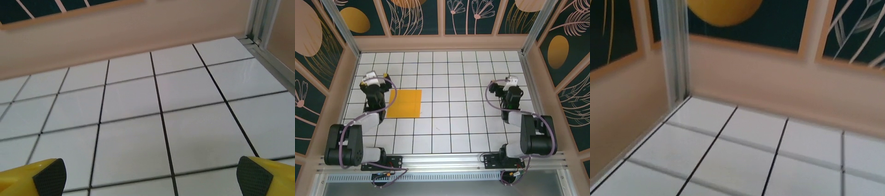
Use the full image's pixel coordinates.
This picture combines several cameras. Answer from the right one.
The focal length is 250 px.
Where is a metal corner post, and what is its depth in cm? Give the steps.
Pixel: (672, 31)
Edges: (661, 39), (688, 36)
Apparent span = √((688 - 661)² + (39 - 36)²) = 27 px
Actual span ≈ 5.3 cm
Depth = focal length × actual span / apparent span = 250 × 5.3 / 27 = 49.1 cm
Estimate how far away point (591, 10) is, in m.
0.31
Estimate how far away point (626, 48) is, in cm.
38.4
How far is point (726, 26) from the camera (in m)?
0.46
